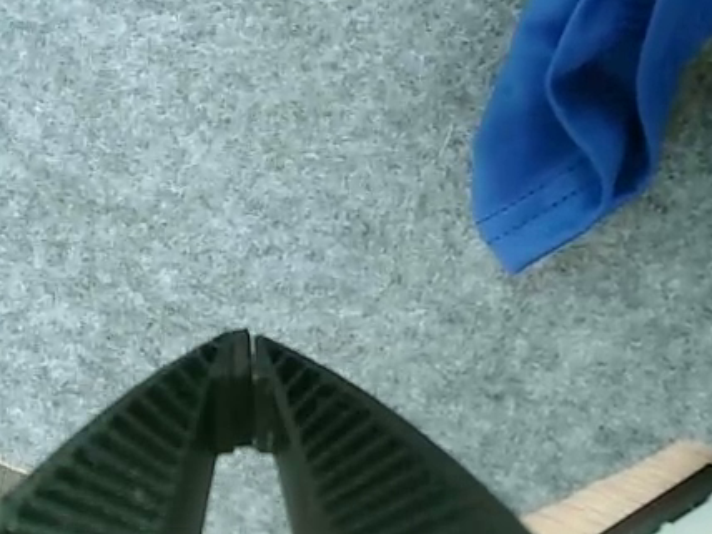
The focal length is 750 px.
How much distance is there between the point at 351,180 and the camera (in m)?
0.21

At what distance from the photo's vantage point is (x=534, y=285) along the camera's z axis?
0.21 m

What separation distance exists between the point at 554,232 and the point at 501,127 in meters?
0.03

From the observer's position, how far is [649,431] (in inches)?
8.42

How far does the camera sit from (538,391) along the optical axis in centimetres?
21.8

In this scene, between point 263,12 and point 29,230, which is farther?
point 29,230

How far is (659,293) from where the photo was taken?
20.5cm

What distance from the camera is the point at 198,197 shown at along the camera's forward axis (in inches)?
8.50

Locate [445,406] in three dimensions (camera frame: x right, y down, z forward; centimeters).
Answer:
(2.6, 4.0, 22.4)

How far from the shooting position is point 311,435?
107 mm

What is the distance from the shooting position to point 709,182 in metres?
0.20

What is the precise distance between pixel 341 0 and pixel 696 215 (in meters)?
0.11

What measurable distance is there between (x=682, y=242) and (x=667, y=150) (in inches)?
0.95

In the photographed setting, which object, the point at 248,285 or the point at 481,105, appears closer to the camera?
the point at 481,105

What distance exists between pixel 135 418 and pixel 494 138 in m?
0.12

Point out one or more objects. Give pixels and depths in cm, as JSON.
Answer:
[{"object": "crumpled blue shirt", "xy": [616, 37], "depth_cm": 16.4}]

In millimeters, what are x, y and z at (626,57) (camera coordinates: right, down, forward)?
(59, -46, 168)

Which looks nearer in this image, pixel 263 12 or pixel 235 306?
pixel 263 12
